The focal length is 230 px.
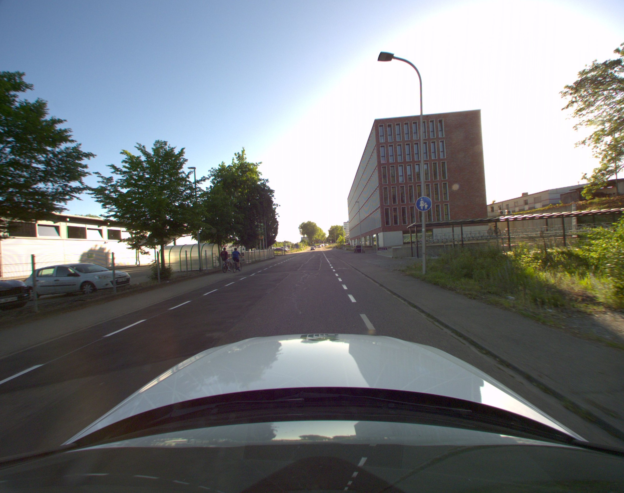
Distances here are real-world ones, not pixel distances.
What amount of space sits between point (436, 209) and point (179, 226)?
3656 cm

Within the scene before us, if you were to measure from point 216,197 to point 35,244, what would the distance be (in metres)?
21.6

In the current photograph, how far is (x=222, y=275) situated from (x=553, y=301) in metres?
15.7

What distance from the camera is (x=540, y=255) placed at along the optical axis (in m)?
15.1

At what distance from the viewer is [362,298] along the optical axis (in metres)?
6.67

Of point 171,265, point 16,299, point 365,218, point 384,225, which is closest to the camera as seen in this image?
point 16,299

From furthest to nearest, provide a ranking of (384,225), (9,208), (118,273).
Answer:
(384,225)
(118,273)
(9,208)

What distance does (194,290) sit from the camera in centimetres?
1026

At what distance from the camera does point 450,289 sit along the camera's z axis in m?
7.37

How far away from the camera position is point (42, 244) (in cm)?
2438

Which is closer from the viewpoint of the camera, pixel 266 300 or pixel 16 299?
pixel 266 300

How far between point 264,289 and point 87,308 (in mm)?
5601

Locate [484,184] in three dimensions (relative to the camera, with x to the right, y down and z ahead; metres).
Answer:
(26.55, -9.43, 36.97)

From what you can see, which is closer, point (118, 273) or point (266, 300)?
point (266, 300)

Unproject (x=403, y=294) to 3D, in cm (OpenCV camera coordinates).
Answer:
(265, 148, 715)

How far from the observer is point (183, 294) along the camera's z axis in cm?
914

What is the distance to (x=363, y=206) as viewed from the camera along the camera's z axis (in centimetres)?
5779

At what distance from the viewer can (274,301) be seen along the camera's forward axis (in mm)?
6388

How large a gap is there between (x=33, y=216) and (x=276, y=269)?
36.8 feet

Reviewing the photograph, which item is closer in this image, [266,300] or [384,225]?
[266,300]

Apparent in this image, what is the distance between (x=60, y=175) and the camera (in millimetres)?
6710

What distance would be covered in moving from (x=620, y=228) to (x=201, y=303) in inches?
820

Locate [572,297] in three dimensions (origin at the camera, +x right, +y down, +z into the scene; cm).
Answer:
(647, 131, 590)
